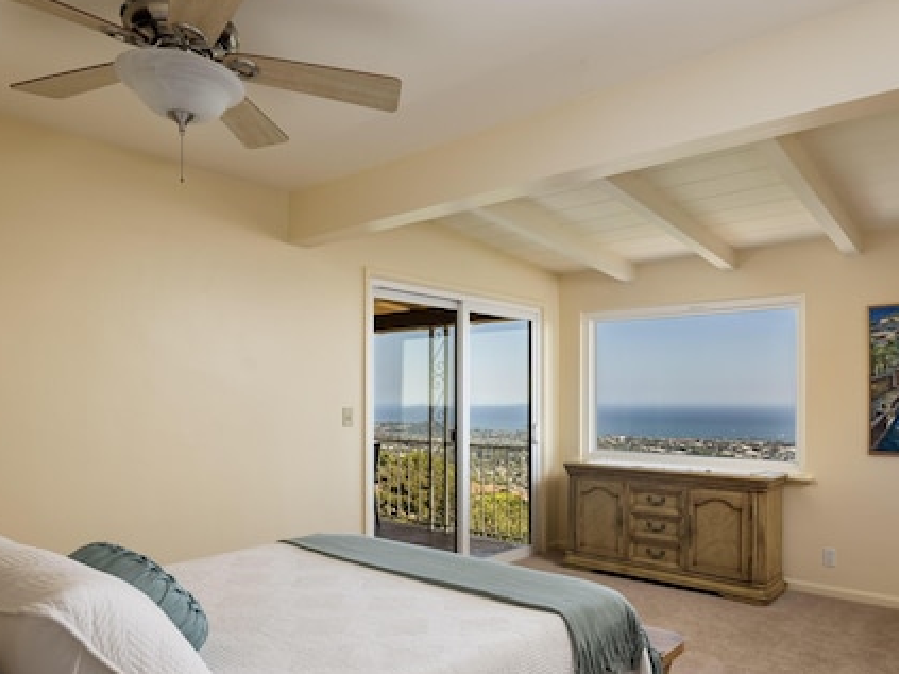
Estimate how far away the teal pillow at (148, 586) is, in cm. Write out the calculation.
Opposite edges: (80, 546), (207, 640)
Real span ≈ 37.2 cm
Span in the image = √((207 - 80)² + (640 - 546)²) = 158 px
Focal length ≈ 670 px
Distance = focal length · real span / span in the image = 670 · 37.2 / 158 = 157.7 cm
